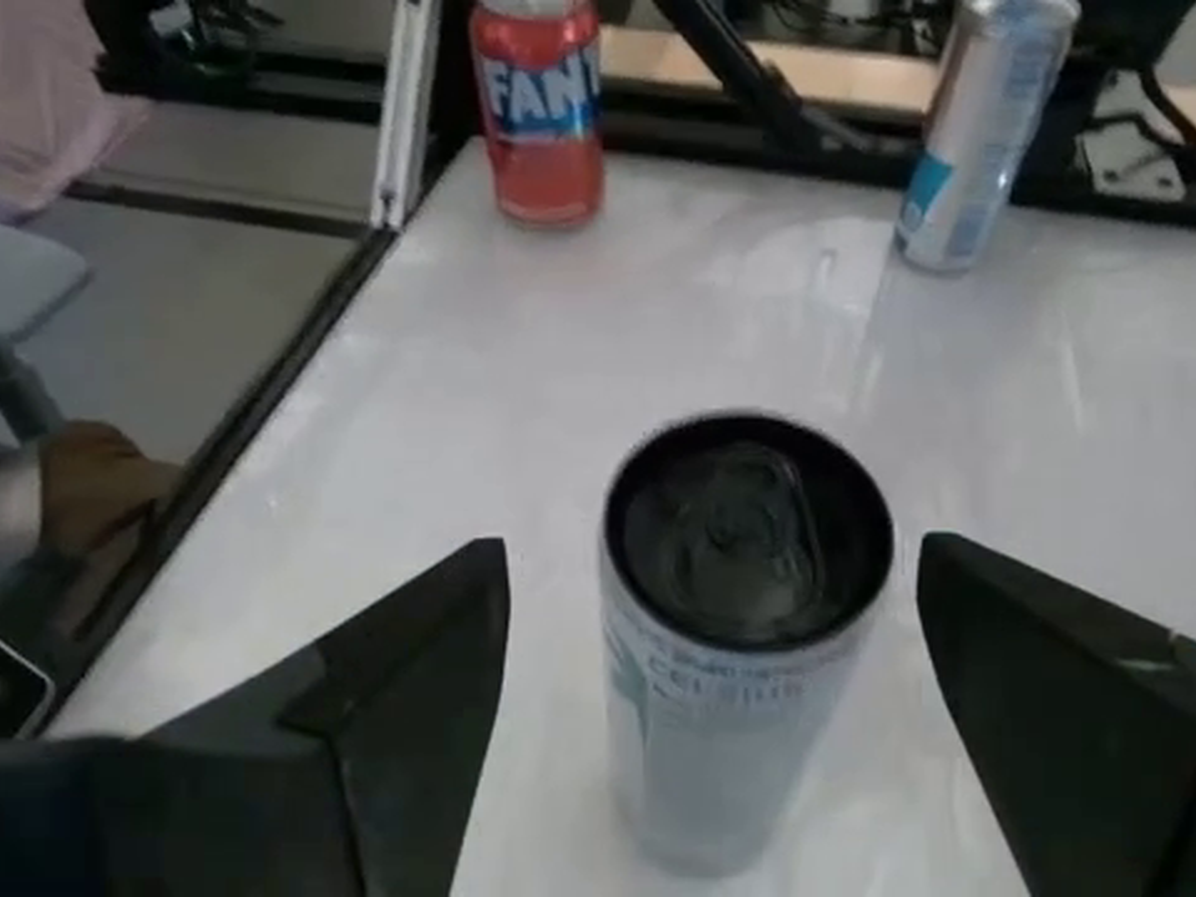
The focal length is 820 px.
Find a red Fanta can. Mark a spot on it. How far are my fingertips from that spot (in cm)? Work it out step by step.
Where the fingertips would meet: at (729, 585), depth ≈ 10.9 cm
Red Fanta can: at (534, 36), depth ≈ 38.2 cm
Forward = object depth - fingertip depth = 38.2 - 10.9 = 27.3 cm
Right of the fingertips ≈ -6.5 cm
Down from the fingertips ≈ -21.3 cm
Straight-line distance = sqrt(forward^2 + right^2 + down^2) = sqrt(27.3^2 + (-6.5)^2 + (-21.3)^2) = 35.2 cm
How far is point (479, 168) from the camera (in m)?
0.518
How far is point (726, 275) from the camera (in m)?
0.447
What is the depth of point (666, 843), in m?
0.237
